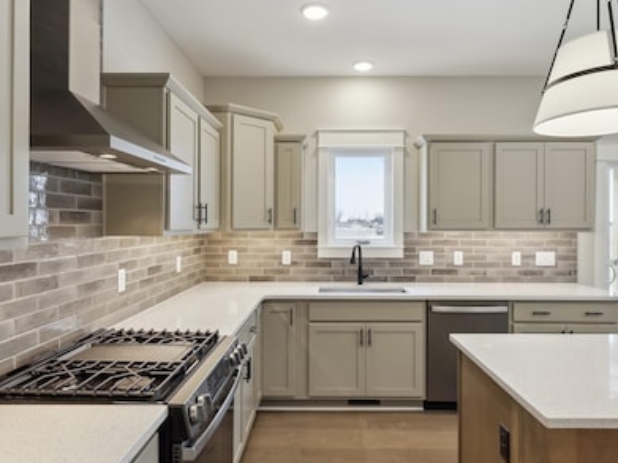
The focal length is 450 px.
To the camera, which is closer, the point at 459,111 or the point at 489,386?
the point at 489,386

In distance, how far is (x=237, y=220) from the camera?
3.36 metres

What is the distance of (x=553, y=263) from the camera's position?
396 centimetres

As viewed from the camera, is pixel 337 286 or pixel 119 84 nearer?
pixel 119 84

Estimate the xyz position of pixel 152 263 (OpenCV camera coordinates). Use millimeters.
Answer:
(-983, 197, 2862)

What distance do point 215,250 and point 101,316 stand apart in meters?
1.82

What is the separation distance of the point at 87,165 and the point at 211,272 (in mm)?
2260

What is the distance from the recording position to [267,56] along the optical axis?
3484 millimetres

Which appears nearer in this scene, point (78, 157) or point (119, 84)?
point (78, 157)

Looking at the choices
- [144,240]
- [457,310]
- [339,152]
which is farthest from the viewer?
[339,152]

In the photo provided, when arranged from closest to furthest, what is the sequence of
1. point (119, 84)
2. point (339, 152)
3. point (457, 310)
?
point (119, 84), point (457, 310), point (339, 152)

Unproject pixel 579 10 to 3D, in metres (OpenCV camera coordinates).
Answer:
(1.64, -1.34, 2.68)

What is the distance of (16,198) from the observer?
110 cm

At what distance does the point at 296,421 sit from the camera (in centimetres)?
330

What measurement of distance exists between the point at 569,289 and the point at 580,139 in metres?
1.22

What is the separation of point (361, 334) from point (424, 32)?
2.20 m

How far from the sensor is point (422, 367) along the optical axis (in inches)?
134

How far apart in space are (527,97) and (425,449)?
9.90 ft

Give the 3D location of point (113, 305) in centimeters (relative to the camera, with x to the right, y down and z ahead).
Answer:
(-101, 38, 235)

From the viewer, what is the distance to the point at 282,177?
12.2 feet

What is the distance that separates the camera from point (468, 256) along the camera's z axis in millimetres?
3995

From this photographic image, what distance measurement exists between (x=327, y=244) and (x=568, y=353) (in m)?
2.36

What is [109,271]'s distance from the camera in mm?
2323
